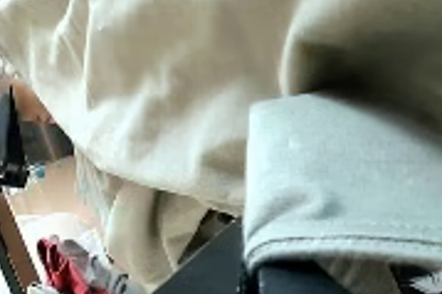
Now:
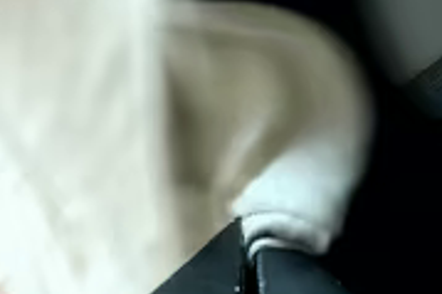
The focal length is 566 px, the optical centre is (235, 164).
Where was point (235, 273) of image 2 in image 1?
on the gripper
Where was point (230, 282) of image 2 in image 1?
on the gripper
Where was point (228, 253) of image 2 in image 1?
on the gripper
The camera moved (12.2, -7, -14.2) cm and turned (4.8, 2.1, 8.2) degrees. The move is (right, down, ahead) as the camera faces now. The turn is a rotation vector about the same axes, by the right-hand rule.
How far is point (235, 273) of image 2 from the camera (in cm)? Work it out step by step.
Same point in image 1: it moves with the camera, so can't triangulate
Depth by eye ≈ 12.7 cm
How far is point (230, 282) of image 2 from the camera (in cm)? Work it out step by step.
Same point in image 1: it moves with the camera, so can't triangulate
Depth by eye ≈ 12.2 cm
